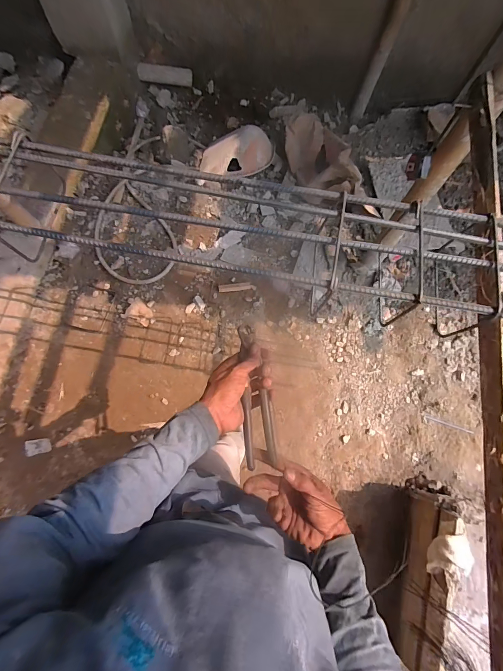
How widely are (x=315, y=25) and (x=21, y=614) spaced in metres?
2.595

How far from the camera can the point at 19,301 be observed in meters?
1.431

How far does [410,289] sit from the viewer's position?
150.6 centimetres

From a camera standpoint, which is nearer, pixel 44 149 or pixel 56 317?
pixel 44 149

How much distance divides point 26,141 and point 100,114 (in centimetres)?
142.7

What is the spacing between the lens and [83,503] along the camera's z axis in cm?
36.0

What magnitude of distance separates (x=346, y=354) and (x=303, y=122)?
51.29 inches

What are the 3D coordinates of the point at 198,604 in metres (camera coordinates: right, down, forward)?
(-0.041, 0.207, 0.249)

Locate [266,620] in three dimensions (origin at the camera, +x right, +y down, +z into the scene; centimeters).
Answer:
(1.1, 21.8, 24.8)

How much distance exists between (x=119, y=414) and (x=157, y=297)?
21.04 inches

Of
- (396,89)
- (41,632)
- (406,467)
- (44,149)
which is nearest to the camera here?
(41,632)

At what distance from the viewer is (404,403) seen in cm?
135.1

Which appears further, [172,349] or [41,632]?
[172,349]

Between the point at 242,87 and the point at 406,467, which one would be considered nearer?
the point at 406,467

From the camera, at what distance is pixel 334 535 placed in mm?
454

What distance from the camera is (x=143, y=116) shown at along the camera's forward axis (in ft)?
6.896

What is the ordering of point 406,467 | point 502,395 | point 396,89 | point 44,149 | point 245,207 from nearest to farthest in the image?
point 502,395
point 44,149
point 406,467
point 245,207
point 396,89

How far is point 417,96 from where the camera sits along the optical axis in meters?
2.022

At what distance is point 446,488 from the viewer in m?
1.169

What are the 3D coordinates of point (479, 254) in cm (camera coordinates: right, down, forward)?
(45.2, -16.2, 64.4)

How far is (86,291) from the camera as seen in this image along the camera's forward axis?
1.497 metres

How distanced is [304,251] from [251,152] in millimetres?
652

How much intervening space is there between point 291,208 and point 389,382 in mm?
1002
